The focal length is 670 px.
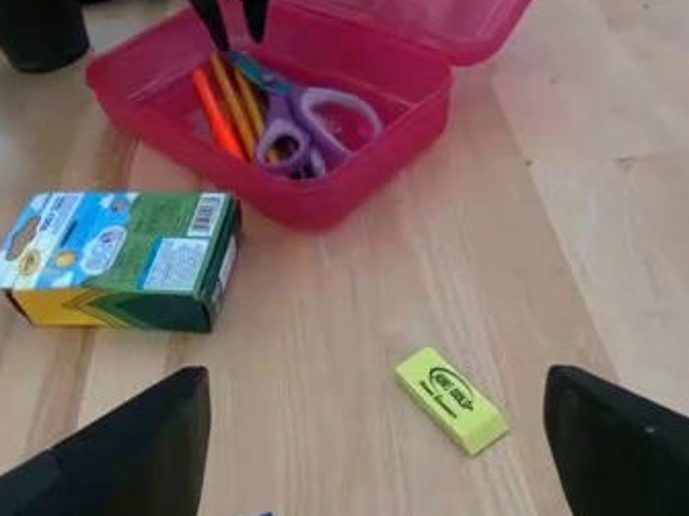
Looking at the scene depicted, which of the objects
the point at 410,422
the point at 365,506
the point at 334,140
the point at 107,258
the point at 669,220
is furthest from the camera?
the point at 334,140

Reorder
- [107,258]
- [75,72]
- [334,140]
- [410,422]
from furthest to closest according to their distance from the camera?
[75,72]
[334,140]
[107,258]
[410,422]

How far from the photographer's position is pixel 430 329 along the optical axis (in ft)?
1.01

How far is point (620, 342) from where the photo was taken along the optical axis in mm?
293

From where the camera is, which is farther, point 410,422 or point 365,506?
point 410,422

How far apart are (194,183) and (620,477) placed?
1.129ft

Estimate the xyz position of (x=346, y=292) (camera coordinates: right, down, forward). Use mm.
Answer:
(0, 17, 328)

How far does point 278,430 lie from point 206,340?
63 mm

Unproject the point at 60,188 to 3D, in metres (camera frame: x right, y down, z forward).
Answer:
(-0.178, -0.044, 0.409)

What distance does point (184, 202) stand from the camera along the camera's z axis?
345mm

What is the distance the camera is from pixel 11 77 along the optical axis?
515 millimetres

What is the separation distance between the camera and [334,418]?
28.0 cm

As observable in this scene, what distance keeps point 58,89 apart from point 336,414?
35.8cm

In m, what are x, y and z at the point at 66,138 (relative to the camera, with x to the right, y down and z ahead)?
(-0.190, -0.082, 0.447)

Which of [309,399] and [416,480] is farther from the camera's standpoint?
[309,399]

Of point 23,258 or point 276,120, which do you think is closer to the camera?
point 23,258

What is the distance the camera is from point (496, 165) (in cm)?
38.2

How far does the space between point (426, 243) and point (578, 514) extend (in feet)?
0.83

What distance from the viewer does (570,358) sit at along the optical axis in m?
0.29

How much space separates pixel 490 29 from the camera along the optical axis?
39.6cm

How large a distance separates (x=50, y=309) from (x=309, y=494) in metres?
0.16

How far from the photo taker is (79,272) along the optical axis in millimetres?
314

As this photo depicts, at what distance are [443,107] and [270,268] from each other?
5.34 inches
